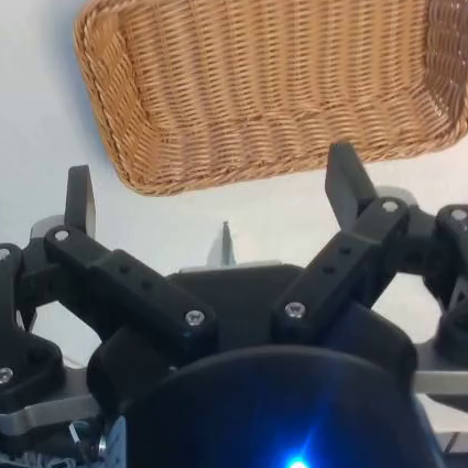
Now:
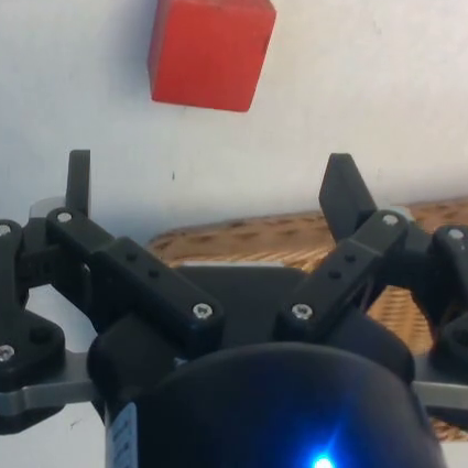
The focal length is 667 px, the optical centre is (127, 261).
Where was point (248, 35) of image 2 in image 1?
out of view
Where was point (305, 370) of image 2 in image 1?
on the gripper
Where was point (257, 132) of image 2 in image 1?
out of view
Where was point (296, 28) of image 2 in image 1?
out of view
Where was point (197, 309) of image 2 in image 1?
moved
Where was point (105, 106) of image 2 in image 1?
out of view
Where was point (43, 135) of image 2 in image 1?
out of view
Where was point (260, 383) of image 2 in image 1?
on the gripper
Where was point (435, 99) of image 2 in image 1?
out of view
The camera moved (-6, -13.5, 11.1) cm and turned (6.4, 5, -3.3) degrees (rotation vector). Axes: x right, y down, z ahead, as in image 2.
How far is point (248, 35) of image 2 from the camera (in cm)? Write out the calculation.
In image 1: out of view, so can't triangulate
Depth ≈ 30.1 cm
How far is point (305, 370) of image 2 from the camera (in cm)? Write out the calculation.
In image 1: it moves with the camera, so can't triangulate
Depth ≈ 11.6 cm
